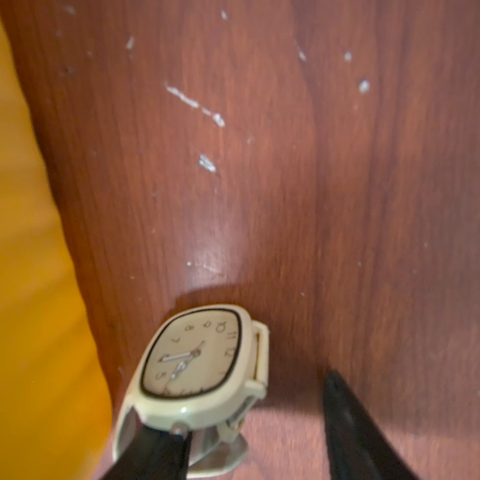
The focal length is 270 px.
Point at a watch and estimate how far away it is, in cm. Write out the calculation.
Location: (200, 379)
Opposite edges: (135, 370), (251, 407)
Span in the image = √((251 - 135)² + (407 - 370)²) = 122 px
True span ≈ 3.4 cm
Depth = focal length · true span / span in the image = 270 · 3.4 / 122 = 7.5 cm
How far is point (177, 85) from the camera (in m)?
0.07
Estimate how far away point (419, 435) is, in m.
0.10
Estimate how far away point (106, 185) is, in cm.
8.4
